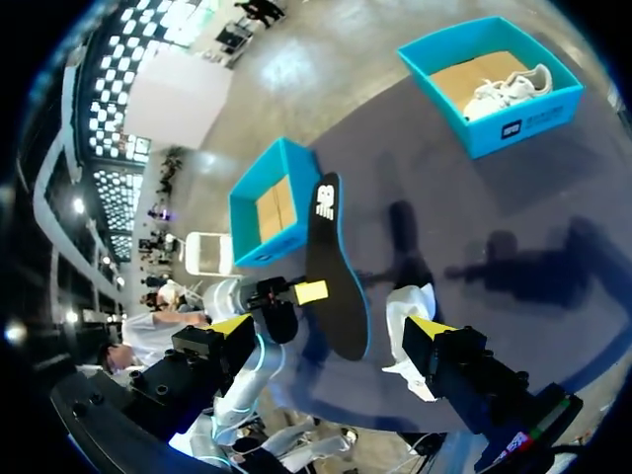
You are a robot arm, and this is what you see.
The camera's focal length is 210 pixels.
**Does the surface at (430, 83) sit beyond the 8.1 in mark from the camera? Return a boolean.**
true

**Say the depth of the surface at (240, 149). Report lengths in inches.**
approximately 112.3 in

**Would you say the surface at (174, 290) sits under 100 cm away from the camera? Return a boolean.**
false

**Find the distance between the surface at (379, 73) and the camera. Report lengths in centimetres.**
approximately 137.8 cm

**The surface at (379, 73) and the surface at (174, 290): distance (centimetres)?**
approximately 469.3 cm

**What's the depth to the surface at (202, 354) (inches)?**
approximately 2.5 in

